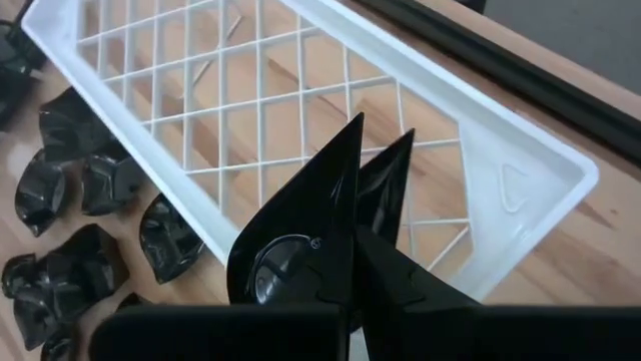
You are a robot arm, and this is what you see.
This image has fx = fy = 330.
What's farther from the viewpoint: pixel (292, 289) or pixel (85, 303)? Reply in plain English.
Pixel (85, 303) is more distant.

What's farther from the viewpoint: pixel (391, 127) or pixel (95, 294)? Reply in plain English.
Pixel (95, 294) is more distant.

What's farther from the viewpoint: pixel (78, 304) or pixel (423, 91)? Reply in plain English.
Pixel (78, 304) is more distant.

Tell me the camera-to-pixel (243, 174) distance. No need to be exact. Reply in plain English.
It's roughly 35 centimeters from the lens.

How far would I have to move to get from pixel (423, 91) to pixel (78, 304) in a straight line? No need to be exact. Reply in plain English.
Looks like 43 centimeters.

